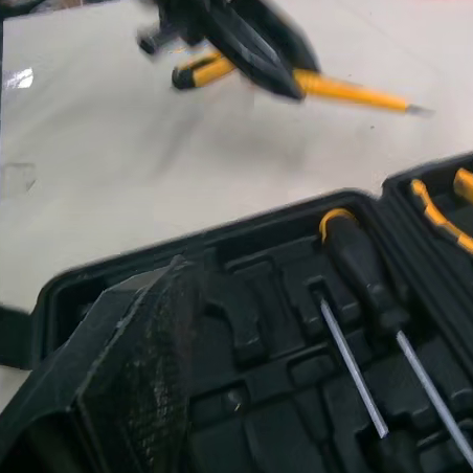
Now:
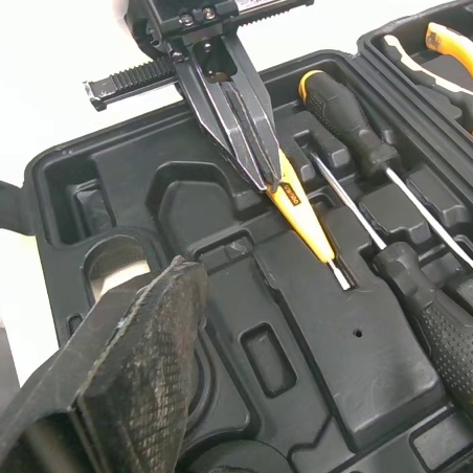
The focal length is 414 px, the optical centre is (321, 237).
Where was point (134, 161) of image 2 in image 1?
hidden
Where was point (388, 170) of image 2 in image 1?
[399, 335]
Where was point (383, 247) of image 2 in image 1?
[382, 434]
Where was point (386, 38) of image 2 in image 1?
[413, 183]
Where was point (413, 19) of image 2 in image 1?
[443, 166]
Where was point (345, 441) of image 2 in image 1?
out of view
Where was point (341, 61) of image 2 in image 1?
[365, 203]
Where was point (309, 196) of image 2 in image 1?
[314, 350]
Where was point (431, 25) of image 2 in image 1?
[460, 171]
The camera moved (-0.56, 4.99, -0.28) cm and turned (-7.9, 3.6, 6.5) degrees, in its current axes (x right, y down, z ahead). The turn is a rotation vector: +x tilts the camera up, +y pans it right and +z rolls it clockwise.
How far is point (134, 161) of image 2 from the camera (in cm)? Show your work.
Match in image 1: hidden, so can't triangulate
Depth by eye ≈ 21.6 cm
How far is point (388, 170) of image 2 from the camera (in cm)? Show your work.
Match in image 1: (399, 335)
Lens distortion: small
With the camera's turn undone = (399, 335) rotated by (7.9, -3.6, -6.5) degrees = (378, 268)
Disparity in y = 268 − 170 = 98 px
Pixels from centre = 268 − 237 = 31 px
Depth = (focal length × move down − pixels from centre × move ahead) ÷ disparity = (414 × 4.99 − 31 × (-0.28)) ÷ 98 = (2065.86 − (-8.68)) ÷ 98 = 2074.54 ÷ 98 = 21.2 cm
